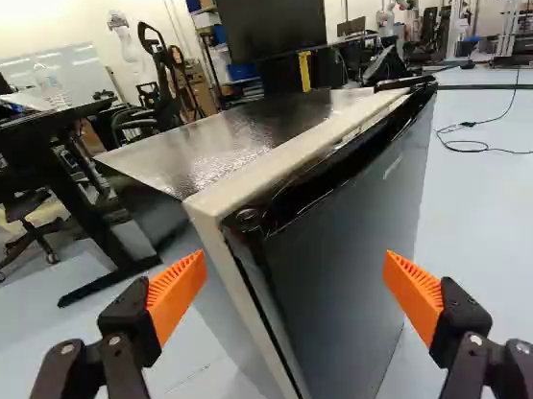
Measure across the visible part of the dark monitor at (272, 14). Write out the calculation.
Real size ~ 156.2 cm
Edge pixels: (223, 26), (323, 2)
Apparent size = sqrt((323 - 223)**2 + (26 - 2)**2) = 103 px
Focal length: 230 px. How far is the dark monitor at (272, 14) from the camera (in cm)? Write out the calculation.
Distance = focal length * real size / apparent size = 230 * 156.2 / 103 = 348.8 cm
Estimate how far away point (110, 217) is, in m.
1.172
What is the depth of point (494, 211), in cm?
123.2
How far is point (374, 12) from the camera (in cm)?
630.1
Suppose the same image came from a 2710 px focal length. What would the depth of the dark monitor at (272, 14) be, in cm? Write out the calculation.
Distance = focal length * real size / apparent size = 2710 * 156.2 / 103 = 4109.7 cm
